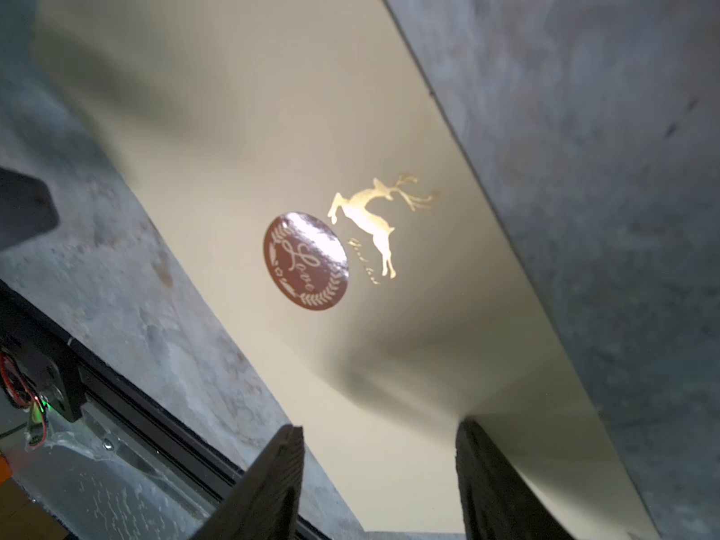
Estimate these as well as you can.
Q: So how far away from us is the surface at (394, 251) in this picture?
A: 8.0 centimeters
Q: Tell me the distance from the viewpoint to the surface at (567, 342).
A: 7.2 centimeters
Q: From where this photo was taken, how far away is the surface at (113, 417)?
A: 20.2 centimeters
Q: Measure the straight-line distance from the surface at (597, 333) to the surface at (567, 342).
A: 0.7 centimeters
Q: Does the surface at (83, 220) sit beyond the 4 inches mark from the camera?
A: yes
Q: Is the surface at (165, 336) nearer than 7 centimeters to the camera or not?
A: no
